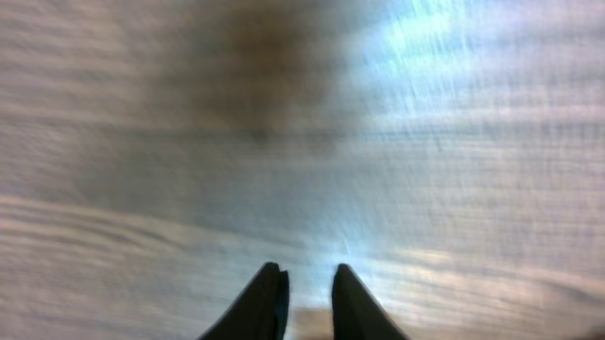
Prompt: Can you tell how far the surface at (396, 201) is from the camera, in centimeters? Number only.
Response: 13.3

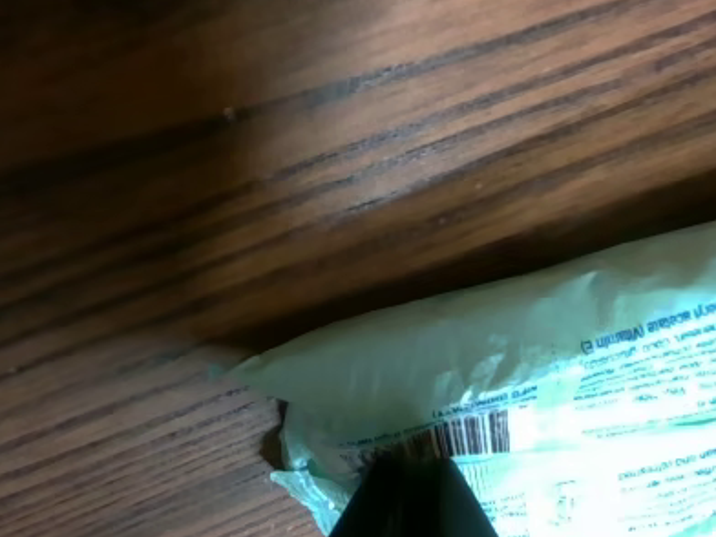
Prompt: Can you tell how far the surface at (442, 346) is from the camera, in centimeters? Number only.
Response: 8.0

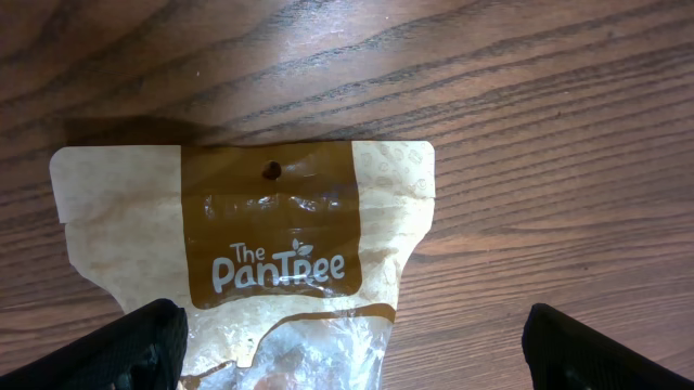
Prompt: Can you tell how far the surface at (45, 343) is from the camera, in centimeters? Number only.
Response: 16.8

